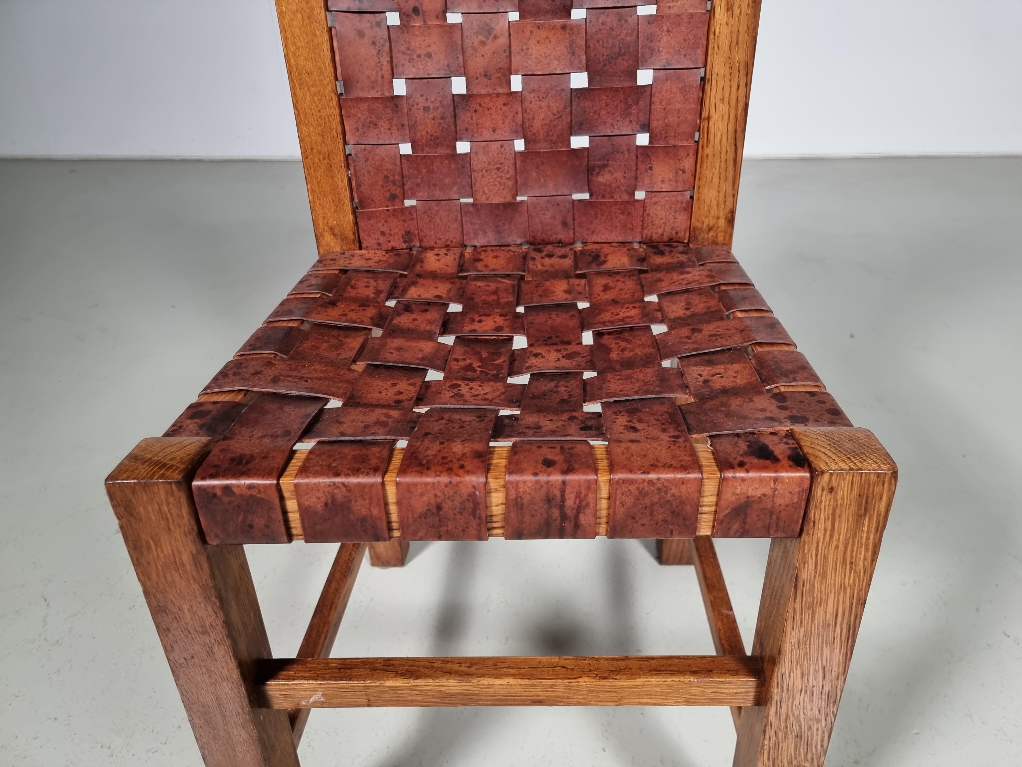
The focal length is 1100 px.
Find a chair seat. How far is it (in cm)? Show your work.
Position in the image: (512, 401)
Edge pixels: (175, 421), (824, 391)
Span in the image = sqrt((824 - 175)^2 + (421 - 391)^2) = 650 px
Real span: about 44.2 cm
Depth = focal length * real span / span in the image = 1100 * 44.2 / 650 = 74.8 cm
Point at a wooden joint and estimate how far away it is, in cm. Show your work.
Position in the image: (510, 680)
Edge pixels: (257, 684), (759, 680)
Span in the image = sqrt((759 - 257)^2 + (684 - 680)^2) = 502 px
Real span: about 35.1 cm
Depth = focal length * real span / span in the image = 1100 * 35.1 / 502 = 76.9 cm
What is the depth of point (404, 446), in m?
0.719
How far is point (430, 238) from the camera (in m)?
0.999
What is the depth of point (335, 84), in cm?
93.7
